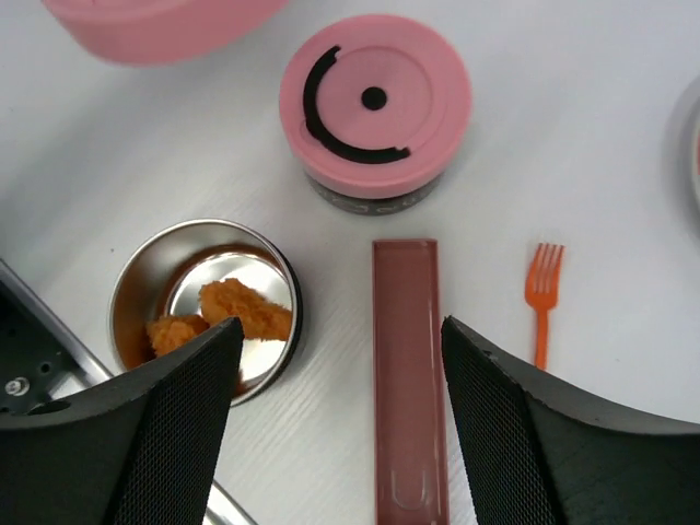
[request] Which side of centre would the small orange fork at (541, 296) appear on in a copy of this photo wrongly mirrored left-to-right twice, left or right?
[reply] right
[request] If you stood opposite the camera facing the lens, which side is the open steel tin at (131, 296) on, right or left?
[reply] right
